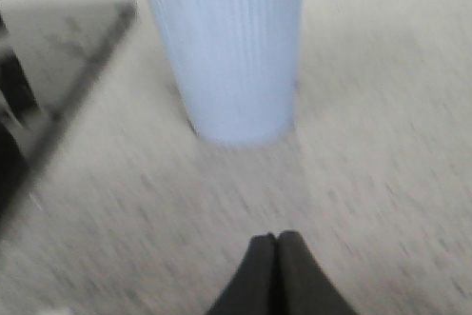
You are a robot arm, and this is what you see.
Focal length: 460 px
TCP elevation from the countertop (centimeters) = 4.6
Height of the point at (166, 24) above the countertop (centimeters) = 6.9
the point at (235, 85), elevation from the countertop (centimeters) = 4.0
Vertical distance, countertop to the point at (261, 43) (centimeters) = 6.0
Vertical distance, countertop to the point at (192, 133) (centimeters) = 0.0
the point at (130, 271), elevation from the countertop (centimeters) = 0.0
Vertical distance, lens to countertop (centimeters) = 13.8
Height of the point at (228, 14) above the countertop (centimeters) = 7.5
